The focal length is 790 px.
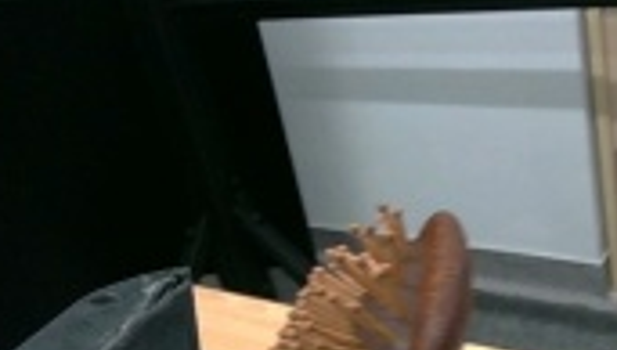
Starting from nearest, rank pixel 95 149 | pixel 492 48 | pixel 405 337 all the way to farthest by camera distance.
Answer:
1. pixel 405 337
2. pixel 492 48
3. pixel 95 149

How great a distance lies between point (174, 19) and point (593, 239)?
0.893 metres

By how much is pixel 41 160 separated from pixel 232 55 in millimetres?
400

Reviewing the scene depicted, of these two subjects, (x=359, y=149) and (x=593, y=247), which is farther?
(x=359, y=149)

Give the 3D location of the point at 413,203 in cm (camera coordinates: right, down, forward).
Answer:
(23.6, 6.4, 174.5)

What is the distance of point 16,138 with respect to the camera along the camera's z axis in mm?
1549

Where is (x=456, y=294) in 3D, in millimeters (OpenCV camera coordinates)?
(37, 30, 195)

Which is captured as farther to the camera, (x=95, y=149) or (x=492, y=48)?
(x=95, y=149)

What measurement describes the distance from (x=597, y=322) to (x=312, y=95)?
31.13 inches

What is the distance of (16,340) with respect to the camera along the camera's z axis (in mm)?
1601

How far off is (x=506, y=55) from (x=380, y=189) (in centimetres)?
47.3

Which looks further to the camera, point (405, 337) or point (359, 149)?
point (359, 149)

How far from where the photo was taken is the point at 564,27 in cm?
135.5

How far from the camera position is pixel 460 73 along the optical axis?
1.527 m

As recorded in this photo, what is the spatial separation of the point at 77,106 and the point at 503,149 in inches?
32.09

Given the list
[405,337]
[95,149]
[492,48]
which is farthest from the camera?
[95,149]

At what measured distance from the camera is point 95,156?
165.9 centimetres

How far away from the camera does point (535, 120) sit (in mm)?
1463

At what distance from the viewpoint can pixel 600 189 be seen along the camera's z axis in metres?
1.445

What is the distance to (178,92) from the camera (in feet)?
5.073

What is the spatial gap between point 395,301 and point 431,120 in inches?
56.89

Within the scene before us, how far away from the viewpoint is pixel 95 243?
169.0 centimetres

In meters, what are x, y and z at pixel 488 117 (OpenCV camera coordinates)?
(0.355, -0.115, 1.525)
